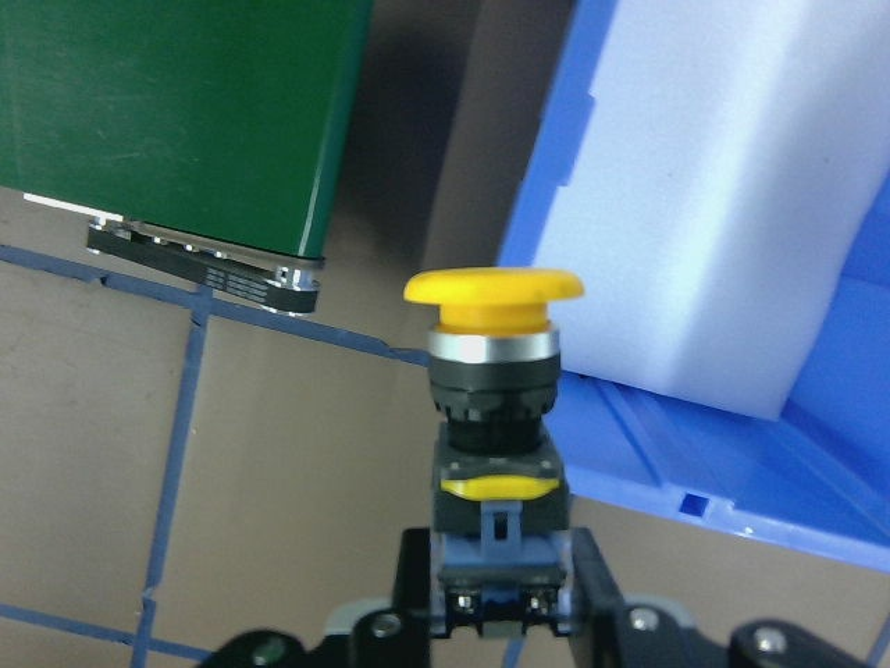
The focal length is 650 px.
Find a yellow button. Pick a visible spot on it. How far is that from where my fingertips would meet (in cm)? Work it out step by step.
Where the fingertips would meet: pixel (495, 567), depth ≈ 16.0 cm
Yellow button: pixel (487, 299), depth ≈ 12.8 cm
Ahead = object depth − fingertip depth = 12.8 − 16.0 = -3.2 cm
Right of the fingertips ≈ -0.4 cm
Down from the fingertips ≈ -6.4 cm
Distance = √(ahead² + right² + down²) = √((-3.2)² + (-0.4)² + (-6.4)²) = 7.2 cm
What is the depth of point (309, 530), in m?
0.413
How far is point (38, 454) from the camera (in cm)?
40.2
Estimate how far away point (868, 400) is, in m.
0.299
